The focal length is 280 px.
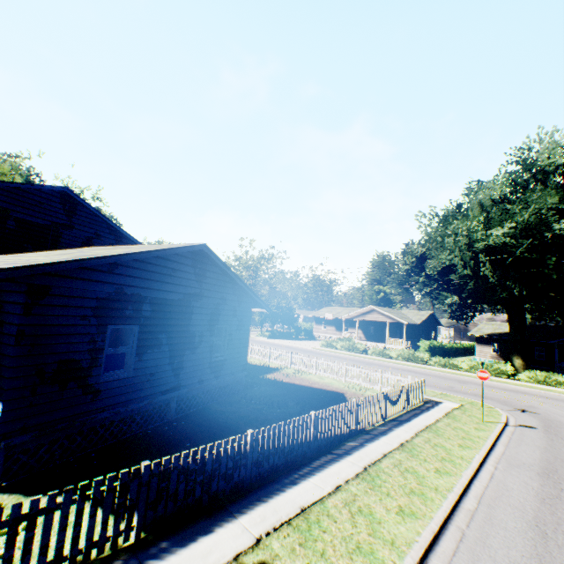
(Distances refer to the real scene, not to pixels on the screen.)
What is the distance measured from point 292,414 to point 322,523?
6.47 metres

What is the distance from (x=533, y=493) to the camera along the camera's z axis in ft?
24.9

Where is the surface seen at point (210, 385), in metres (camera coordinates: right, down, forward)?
(-3.19, 4.60, 12.53)

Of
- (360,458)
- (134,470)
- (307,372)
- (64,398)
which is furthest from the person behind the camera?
(307,372)

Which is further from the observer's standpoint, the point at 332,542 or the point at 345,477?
the point at 345,477

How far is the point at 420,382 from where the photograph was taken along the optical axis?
15352mm

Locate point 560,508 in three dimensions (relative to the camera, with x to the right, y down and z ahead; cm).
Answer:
(694, 563, 702)

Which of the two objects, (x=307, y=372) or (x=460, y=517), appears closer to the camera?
(x=460, y=517)

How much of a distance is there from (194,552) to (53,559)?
2060 millimetres

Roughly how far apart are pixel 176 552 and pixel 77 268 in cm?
659

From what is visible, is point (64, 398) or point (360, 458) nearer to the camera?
point (64, 398)

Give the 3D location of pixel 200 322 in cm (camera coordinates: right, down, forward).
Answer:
(-339, 170, 1172)

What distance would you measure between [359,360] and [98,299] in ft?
89.2

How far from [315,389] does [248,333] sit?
530cm

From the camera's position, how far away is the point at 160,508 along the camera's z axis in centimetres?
531

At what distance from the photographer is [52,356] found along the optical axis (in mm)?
6875

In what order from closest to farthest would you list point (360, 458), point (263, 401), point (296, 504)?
point (296, 504), point (360, 458), point (263, 401)

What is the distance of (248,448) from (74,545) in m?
3.46

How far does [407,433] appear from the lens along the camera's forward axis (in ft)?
35.4

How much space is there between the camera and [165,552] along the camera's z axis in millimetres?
4727

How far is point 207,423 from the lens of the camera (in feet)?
34.1

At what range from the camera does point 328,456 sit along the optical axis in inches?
332

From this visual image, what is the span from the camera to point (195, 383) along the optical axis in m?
11.5
